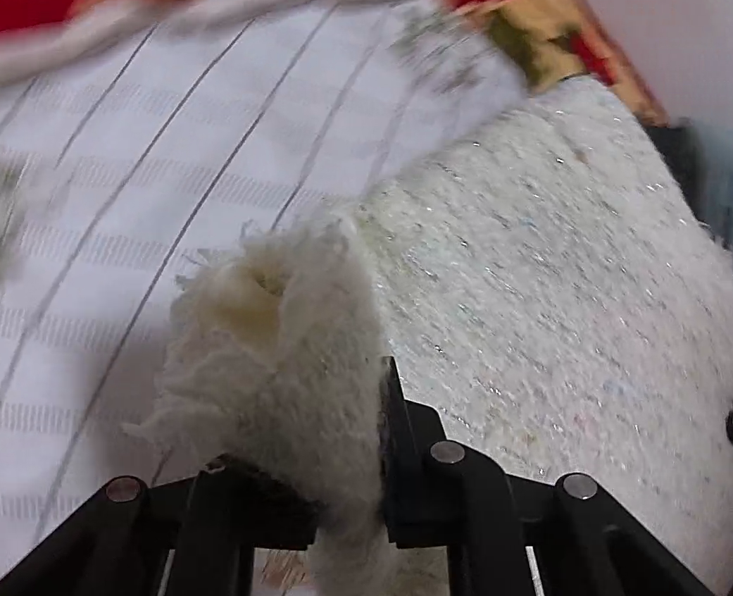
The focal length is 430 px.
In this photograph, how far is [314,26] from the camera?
1.199 feet

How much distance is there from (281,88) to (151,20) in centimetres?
13.3

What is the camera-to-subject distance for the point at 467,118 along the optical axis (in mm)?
464

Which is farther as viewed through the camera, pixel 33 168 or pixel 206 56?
pixel 206 56

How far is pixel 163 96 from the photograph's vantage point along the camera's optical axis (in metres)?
0.275

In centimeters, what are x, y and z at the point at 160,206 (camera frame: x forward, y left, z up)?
(26.9, 14.3, 6.1)

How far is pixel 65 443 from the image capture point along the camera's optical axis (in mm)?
202

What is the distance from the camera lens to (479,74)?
501 millimetres

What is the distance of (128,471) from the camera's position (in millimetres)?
220

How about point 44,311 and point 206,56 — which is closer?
point 44,311

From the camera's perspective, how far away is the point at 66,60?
229 mm

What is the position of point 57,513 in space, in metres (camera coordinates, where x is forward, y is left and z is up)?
(0.186, 0.182, -0.137)

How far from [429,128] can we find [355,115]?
9.3cm

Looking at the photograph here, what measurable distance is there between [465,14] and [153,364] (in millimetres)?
603

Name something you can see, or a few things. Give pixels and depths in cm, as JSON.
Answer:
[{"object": "white quilted bedspread", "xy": [77, 201], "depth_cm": 23.7}]

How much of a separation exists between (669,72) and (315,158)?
3.541 ft

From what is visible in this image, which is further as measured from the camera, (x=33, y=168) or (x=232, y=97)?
(x=232, y=97)

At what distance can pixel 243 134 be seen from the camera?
1.015 ft
